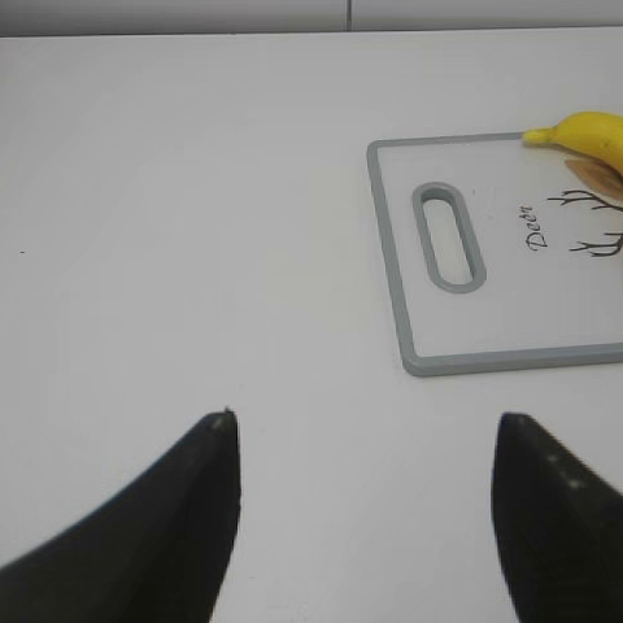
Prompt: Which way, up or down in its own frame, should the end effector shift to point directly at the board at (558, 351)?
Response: down

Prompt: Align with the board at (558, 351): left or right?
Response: right

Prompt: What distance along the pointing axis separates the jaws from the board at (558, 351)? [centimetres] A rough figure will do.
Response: 26

